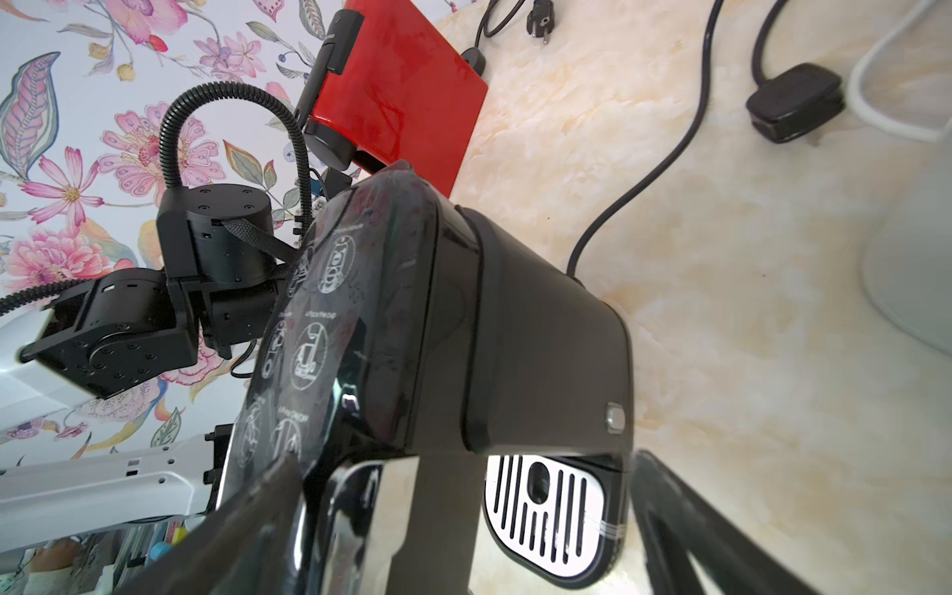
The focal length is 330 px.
<question>need to line the fingers up with the red machine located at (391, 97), which way, left or right?</question>
<answer>Left.</answer>
<question>Distance from the jaw tips to the red machine along the approach axis? I need it in centimeters.</question>
<answer>40.2 centimeters.</answer>
<question>Measure how far the red machine sits above or below the gripper's centerline in the wrist view. I need it in centimeters.</question>
<answer>Up by 9.7 centimeters.</answer>
